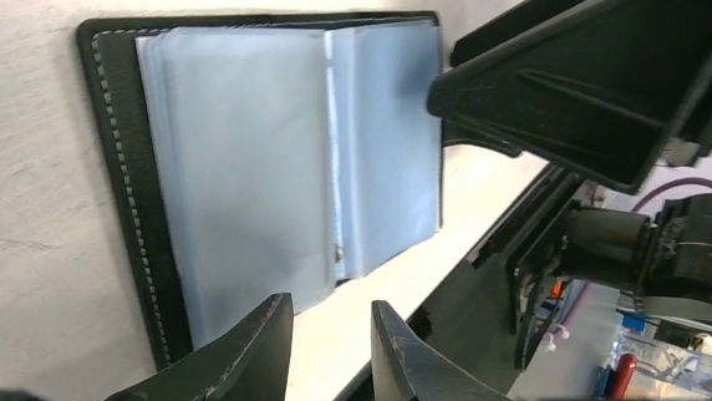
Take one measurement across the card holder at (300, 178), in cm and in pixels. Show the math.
Real size ≈ 10.0 cm
Opposite edges: (253, 16), (321, 299)
Size in pixels = √((321 - 253)² + (299 - 16)²) = 291 px
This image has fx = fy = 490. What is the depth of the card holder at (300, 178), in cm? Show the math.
Depth = focal length · real size / size in pixels = 490 · 10.0 / 291 = 16.8 cm
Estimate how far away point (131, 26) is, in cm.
11.9
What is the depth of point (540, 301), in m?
0.391
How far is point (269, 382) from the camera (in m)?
0.109
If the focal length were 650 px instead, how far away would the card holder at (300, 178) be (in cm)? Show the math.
Depth = focal length · real size / size in pixels = 650 · 10.0 / 291 = 22.3 cm
